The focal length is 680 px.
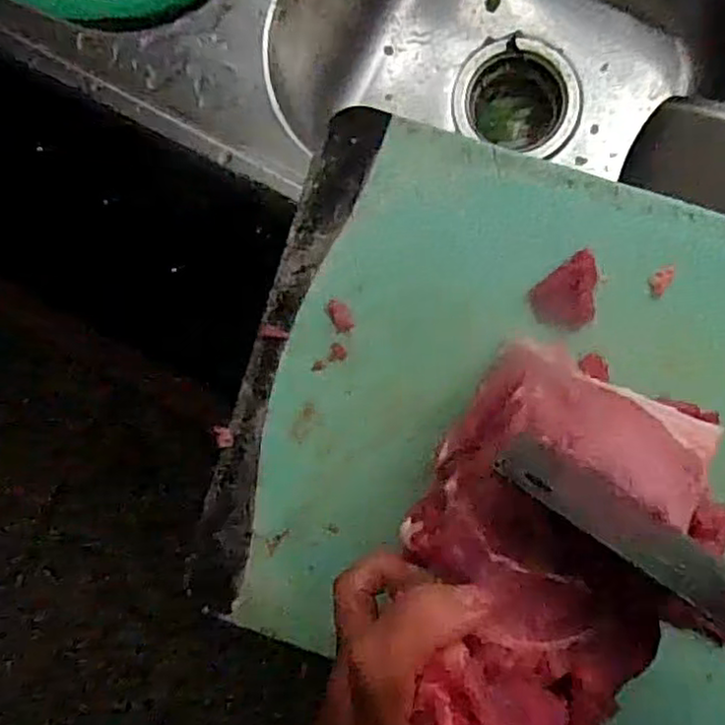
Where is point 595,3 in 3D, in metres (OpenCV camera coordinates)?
(0.202, -0.311, 0.569)

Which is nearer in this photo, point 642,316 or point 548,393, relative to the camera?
point 548,393

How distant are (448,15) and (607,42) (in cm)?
13.9

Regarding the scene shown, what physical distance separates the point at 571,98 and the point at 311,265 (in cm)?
33.4

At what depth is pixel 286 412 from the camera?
388mm

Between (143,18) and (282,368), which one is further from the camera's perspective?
(143,18)

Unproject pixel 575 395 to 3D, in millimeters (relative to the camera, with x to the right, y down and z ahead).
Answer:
(98, 15, 304)

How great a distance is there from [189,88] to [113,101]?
4.7cm

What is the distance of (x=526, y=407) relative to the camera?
0.969 ft

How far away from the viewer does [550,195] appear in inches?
14.42

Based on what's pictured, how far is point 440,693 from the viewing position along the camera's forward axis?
0.21 m

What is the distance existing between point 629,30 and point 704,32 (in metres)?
0.06

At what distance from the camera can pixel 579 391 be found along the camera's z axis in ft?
1.00

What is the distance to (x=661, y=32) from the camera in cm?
55.5

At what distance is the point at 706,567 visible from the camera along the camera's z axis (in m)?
0.25

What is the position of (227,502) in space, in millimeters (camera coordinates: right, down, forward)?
(-76, 80, 395)

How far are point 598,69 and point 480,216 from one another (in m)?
0.30

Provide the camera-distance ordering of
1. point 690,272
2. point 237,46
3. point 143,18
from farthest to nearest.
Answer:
1. point 143,18
2. point 237,46
3. point 690,272

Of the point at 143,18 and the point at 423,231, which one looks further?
the point at 143,18

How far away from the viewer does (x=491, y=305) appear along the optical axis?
38.5cm

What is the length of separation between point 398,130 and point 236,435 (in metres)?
0.19

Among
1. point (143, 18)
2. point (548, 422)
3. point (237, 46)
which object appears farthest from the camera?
point (143, 18)

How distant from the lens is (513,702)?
21.7 centimetres
